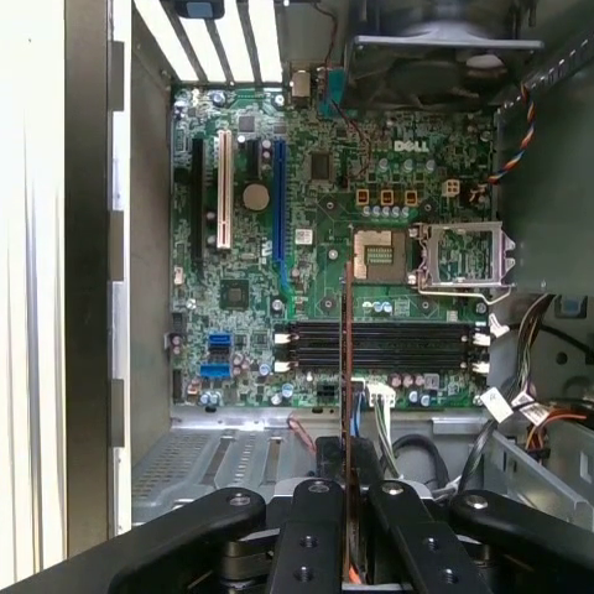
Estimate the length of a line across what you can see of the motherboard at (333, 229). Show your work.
True span ~ 22.9 cm
Opposite edges: (329, 405), (336, 105)
Apparent span = sqrt((336 - 329)**2 + (405 - 105)**2) = 300 px
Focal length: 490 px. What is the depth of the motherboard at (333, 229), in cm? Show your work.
Depth = focal length * true span / apparent span = 490 * 22.9 / 300 = 37.4 cm
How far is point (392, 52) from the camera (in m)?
0.239
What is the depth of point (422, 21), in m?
0.230
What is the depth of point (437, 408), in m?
0.388
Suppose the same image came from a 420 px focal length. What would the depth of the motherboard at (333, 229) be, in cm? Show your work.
Depth = focal length * true span / apparent span = 420 * 22.9 / 300 = 32.1 cm
